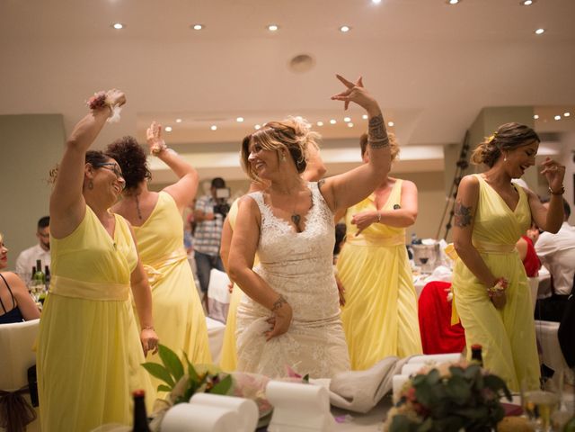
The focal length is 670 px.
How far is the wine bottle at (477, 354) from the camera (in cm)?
154.0
